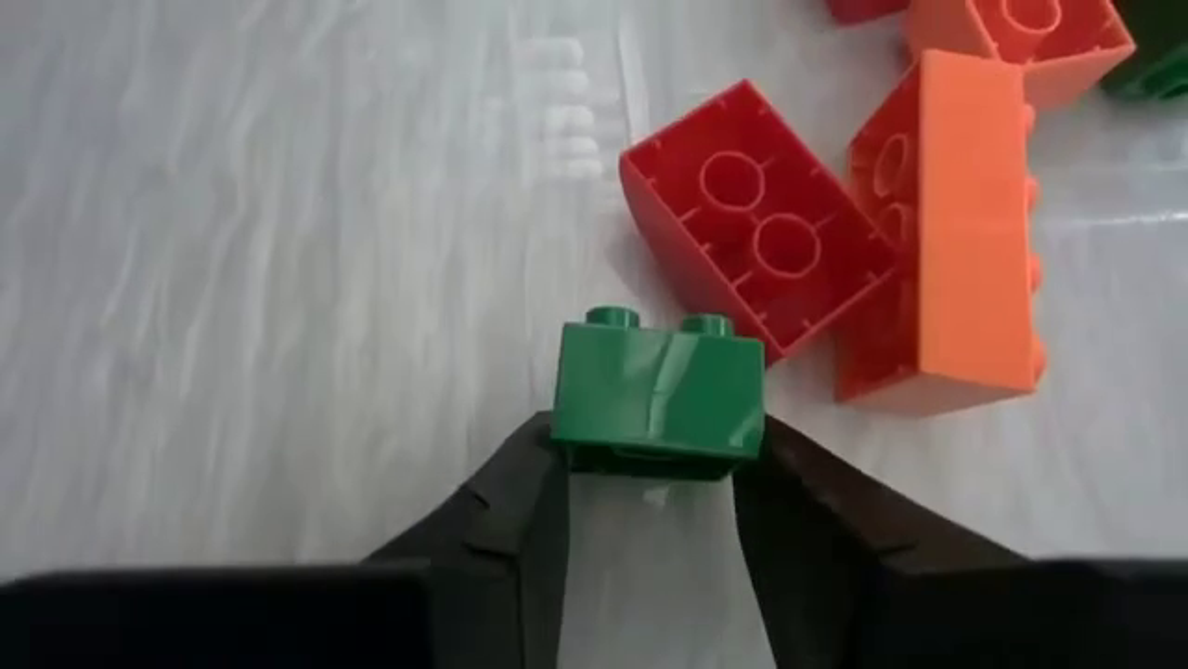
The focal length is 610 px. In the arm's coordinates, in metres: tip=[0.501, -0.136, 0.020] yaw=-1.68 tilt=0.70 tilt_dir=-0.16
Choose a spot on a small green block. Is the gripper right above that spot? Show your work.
Small green block: pixel (659, 394)
Spot straight below the gripper: (651, 439)
Error right in the picture ≈ -0.001 m
Error up in the picture ≈ 0.003 m
Picture right, in the arm's axes = (cos(yaw), sin(yaw)) = (cos(-1.68), sin(-1.68)) = (-0.109, -0.994)
Picture up, in the arm's axes = (-sin(yaw), cos(yaw)) = (0.994, -0.109)
Move = error right × picture right + error up × picture up = -0.001 × (-0.109, -0.994) + 0.003 × (0.994, -0.109) = (0.003, 0.001) m
Goal = tip + move = (0.501, -0.136) + (0.003, 0.001) = (0.504, -0.135) m
Distance to move = √(0.003² + 0.001²) = 0.003 m
Lined up (within 0.02 m)? 0.003 < 0.02, so yes
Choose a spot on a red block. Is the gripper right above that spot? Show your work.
Red block: pixel (752, 214)
Spot straight below the gripper: (651, 439)
Error right in the picture ≈ 0.020 m
Error up in the picture ≈ 0.041 m
Picture right, in the arm's axes = (cos(yaw), sin(yaw)) = (cos(-1.68), sin(-1.68)) = (-0.109, -0.994)
Picture up, in the arm's axes = (-sin(yaw), cos(yaw)) = (0.994, -0.109)
Move = error right × picture right + error up × picture up = 0.020 × (-0.109, -0.994) + 0.041 × (0.994, -0.109) = (0.039, -0.024) m
Goal = tip + move = (0.501, -0.136) + (0.039, -0.024) = (0.540, -0.160) m
Distance to move = √(0.039² + (-0.024)²) = 0.046 m
Lined up (within 0.02 m)? 0.046 ≥ 0.02, so no
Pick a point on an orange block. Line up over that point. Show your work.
Orange block: pixel (947, 223)
Spot straight below the gripper: (651, 439)
Error right in the picture ≈ 0.052 m
Error up in the picture ≈ 0.035 m
Picture right, in the arm's axes = (cos(yaw), sin(yaw)) = (cos(-1.68), sin(-1.68)) = (-0.109, -0.994)
Picture up, in the arm's axes = (-sin(yaw), cos(yaw)) = (0.994, -0.109)
Move = error right × picture right + error up × picture up = 0.052 × (-0.109, -0.994) + 0.035 × (0.994, -0.109) = (0.029, -0.056) m
Goal = tip + move = (0.501, -0.136) + (0.029, -0.056) = (0.530, -0.192) m
Distance to move = √(0.029² + (-0.056)²) = 0.063 m
Already lined up (within 0.02 m)? 0.063 ≥ 0.02, so no
